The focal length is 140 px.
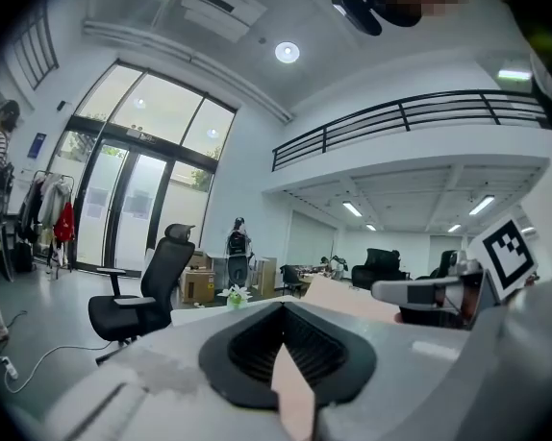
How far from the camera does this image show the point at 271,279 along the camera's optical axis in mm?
3539

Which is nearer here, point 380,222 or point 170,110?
point 170,110

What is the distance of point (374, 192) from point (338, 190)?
84.9 cm

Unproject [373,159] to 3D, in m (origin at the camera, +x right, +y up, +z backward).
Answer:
(1.355, 0.867, -1.722)

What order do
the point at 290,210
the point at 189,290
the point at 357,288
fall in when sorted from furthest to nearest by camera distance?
the point at 290,210
the point at 189,290
the point at 357,288

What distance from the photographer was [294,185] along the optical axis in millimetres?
3017

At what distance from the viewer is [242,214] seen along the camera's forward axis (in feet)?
10.556

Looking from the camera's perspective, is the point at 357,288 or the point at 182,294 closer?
the point at 357,288

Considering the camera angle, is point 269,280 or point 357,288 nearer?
point 357,288

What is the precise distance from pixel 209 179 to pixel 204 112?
1666 mm

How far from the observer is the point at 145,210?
2.168 meters

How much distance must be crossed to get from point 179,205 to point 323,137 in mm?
3147

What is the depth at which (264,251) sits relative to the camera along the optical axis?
3.551 meters

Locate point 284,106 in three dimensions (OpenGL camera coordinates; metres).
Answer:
(0.207, 3.203, -3.479)

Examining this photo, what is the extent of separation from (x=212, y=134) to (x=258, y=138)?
115.0cm

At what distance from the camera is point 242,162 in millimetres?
3247

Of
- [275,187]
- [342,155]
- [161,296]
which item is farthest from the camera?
[275,187]

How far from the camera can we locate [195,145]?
2.749m

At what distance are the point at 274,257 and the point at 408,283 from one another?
3.706 metres

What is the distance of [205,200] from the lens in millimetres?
2942

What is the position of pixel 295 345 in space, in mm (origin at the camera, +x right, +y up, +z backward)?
(13, -88, -81)

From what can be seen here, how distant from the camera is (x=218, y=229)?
9.450 feet

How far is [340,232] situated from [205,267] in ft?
16.894
